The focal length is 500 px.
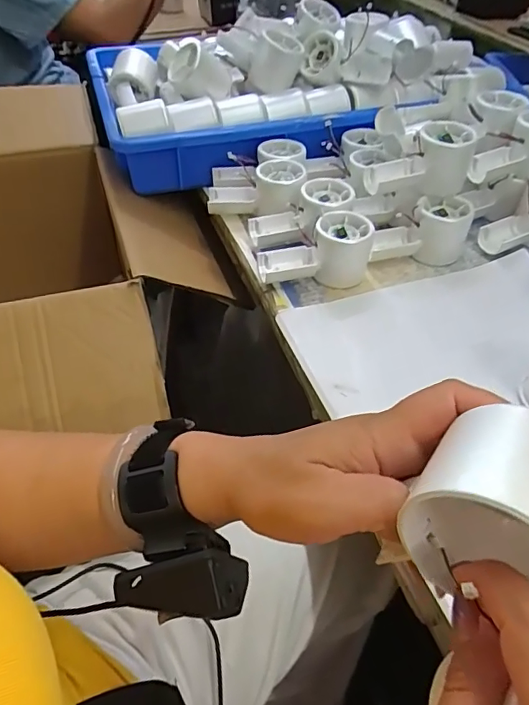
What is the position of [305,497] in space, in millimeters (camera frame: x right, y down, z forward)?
(16, 58, 198)

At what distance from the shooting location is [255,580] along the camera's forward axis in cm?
43.0

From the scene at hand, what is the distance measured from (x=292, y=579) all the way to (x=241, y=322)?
729 mm

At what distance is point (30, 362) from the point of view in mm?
453

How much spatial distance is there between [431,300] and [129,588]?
0.38m

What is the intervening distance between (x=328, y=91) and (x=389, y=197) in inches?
7.35

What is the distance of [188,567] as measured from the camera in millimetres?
244

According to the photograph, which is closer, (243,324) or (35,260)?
(35,260)

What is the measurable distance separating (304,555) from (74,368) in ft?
0.88

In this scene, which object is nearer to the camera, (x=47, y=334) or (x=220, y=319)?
(x=47, y=334)

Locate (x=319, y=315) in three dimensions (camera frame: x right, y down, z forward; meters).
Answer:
(0.054, -0.036, 0.484)

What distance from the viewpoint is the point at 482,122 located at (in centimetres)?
57.3

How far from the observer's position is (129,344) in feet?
1.55

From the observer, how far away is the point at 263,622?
1.384ft

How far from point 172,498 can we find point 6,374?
0.28 m

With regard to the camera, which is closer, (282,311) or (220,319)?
(282,311)

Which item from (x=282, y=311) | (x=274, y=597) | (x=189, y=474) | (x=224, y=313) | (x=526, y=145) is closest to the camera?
(x=189, y=474)

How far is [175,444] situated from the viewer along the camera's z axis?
0.857ft

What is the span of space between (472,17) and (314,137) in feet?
3.46

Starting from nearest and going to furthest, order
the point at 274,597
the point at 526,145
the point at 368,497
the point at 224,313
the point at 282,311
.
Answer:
the point at 368,497
the point at 274,597
the point at 282,311
the point at 526,145
the point at 224,313

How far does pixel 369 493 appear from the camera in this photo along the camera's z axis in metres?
0.20

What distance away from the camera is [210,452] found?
0.820 feet

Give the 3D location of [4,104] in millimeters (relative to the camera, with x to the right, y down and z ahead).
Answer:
(-376, -360, 719)
